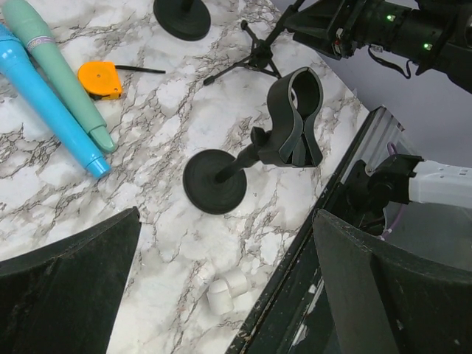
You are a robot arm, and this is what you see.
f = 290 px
1. If the gripper moved a little to the right in this view, would it get closer to the microphone at pixel (17, 68)?
No.
2. Which edge of the microphone at pixel (17, 68), left or right as the camera sees it, should a person grab to hold it at the end nearest the gripper?
Right.
